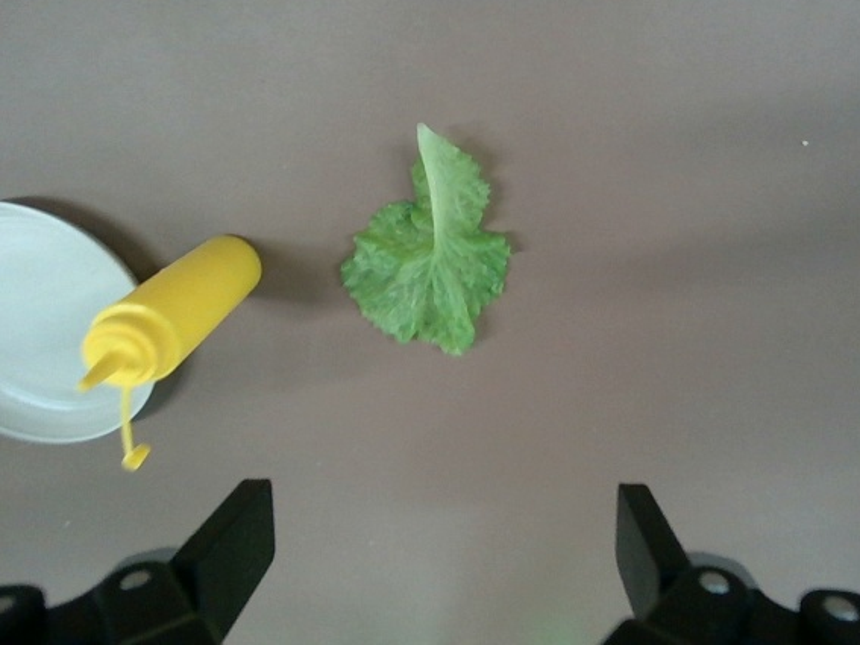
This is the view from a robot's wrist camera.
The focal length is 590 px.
<question>If I'm looking into the lens and want the leaf at 422,272 moved next to the yellow squeeze bottle at 146,333, do I move it to my right or left?</question>
<answer>Right</answer>
<question>Would a small pan to the left move the yellow squeeze bottle at 146,333 closer to the edge of the picture?</question>
<answer>No</answer>
